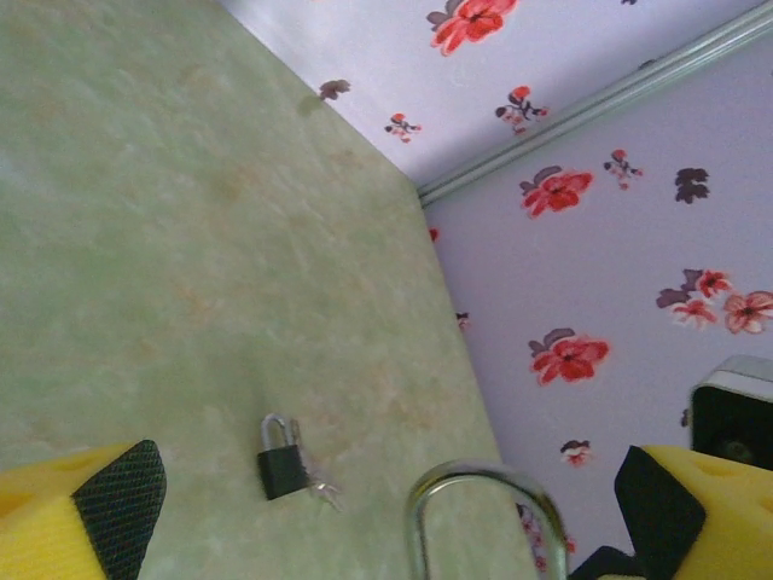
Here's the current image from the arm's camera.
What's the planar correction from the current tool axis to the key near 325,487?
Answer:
1.9 inches left; 8.4 inches down
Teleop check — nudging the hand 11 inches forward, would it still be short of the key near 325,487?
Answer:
No
